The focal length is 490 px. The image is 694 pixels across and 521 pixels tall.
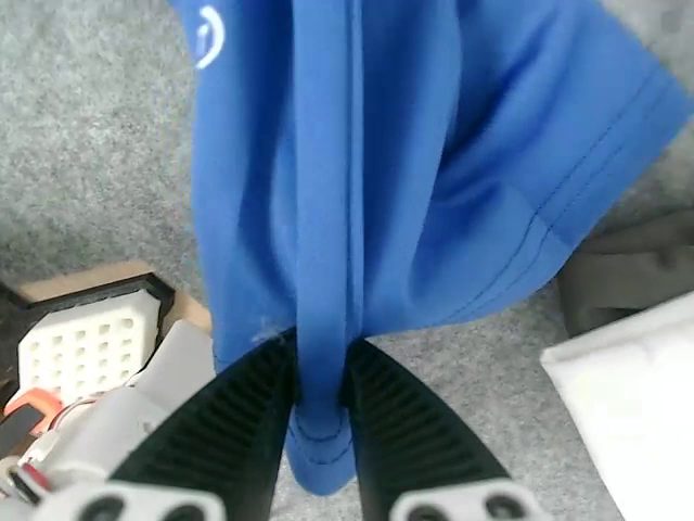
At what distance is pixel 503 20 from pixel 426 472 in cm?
14.4

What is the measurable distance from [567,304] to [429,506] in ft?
0.443

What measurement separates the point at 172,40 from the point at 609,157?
0.157m

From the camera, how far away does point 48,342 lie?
205 millimetres

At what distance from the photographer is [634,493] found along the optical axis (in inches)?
7.61

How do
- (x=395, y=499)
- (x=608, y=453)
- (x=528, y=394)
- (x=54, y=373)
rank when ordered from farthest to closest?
(x=528, y=394) → (x=54, y=373) → (x=608, y=453) → (x=395, y=499)

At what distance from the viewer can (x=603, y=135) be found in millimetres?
170

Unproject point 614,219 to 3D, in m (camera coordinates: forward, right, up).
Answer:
(0.198, 0.104, 0.017)

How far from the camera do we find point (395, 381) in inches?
4.39

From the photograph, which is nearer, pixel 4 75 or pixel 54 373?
pixel 4 75

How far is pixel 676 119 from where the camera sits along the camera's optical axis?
171 mm

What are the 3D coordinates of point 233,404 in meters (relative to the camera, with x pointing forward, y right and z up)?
(0.100, -0.025, -0.029)

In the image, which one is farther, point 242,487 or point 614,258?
point 614,258

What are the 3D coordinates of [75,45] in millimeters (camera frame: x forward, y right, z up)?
(173, -100, 76)

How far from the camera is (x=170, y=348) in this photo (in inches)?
6.97

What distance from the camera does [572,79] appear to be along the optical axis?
0.168 meters

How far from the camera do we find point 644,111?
16.9 cm

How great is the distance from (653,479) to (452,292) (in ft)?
0.364

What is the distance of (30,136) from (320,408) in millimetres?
155

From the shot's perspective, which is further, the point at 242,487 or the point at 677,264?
the point at 677,264

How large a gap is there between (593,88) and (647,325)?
0.085 m

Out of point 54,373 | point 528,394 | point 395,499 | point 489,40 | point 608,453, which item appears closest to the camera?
point 395,499

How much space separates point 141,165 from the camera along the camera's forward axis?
191 mm
